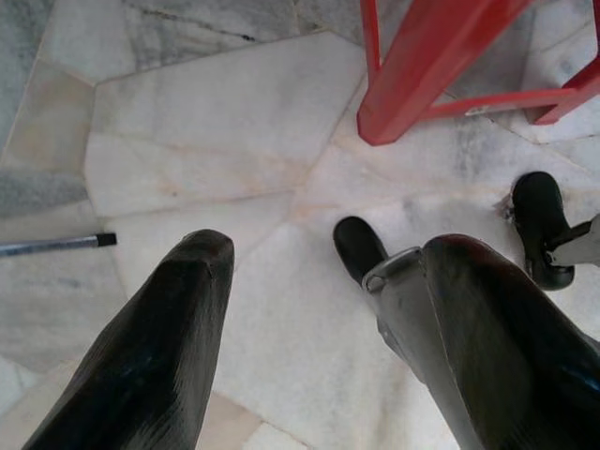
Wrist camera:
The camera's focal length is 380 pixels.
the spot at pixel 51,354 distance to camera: 26.4 in
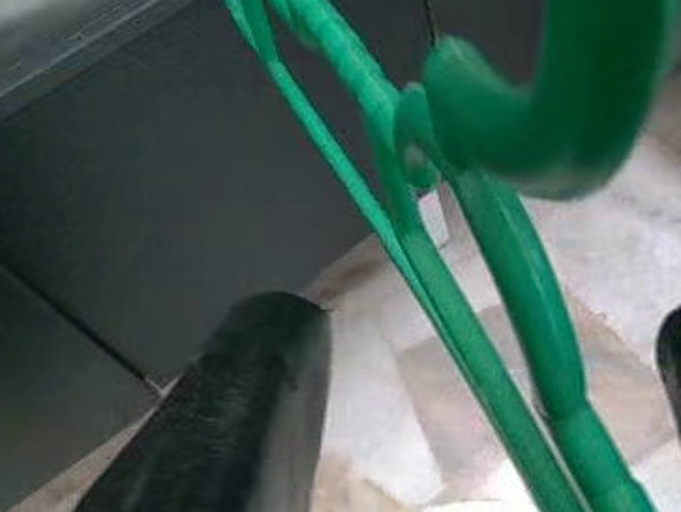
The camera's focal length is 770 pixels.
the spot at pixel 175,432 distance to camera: 2.6 in
